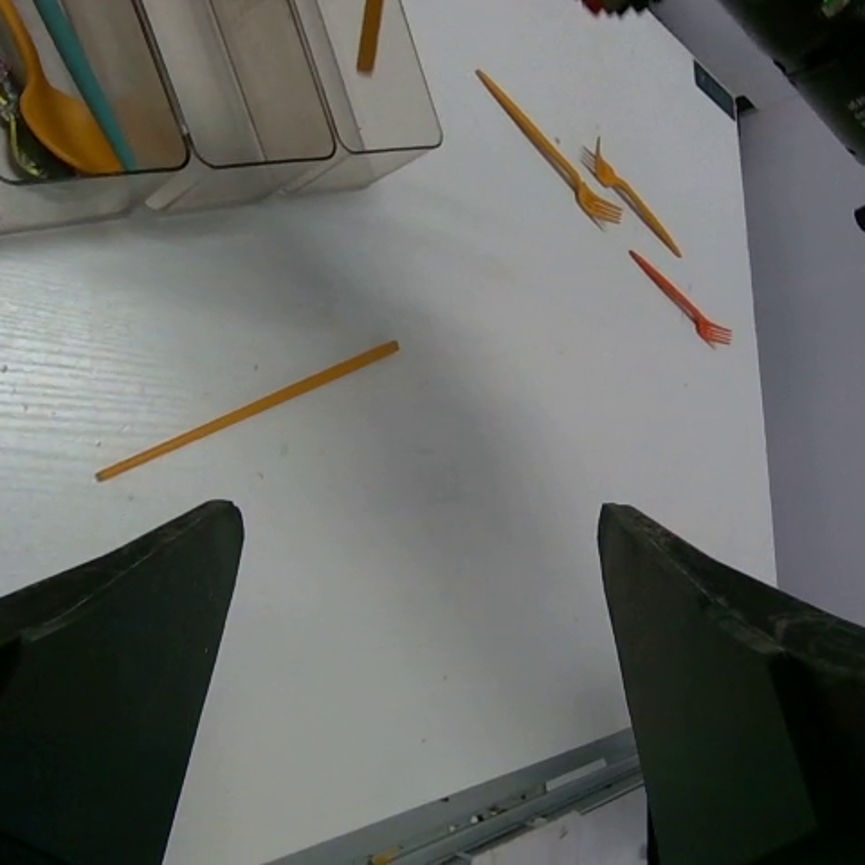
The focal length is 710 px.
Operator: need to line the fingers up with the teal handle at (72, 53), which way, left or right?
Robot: Going by the photo, left.
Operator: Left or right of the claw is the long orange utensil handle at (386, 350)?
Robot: Pretty sure it's left.
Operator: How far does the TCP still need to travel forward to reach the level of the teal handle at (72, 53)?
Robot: About 8.4 inches, forward only.
